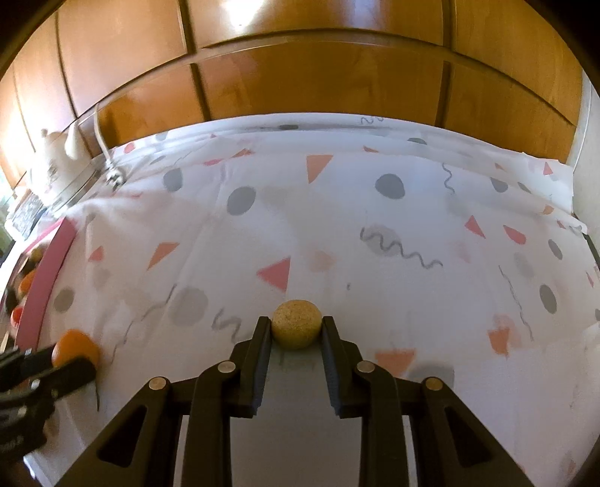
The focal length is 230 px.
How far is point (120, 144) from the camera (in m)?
0.346
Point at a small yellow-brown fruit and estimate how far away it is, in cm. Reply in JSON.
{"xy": [296, 320], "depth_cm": 10.9}
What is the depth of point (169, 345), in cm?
12.2
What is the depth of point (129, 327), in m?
0.128
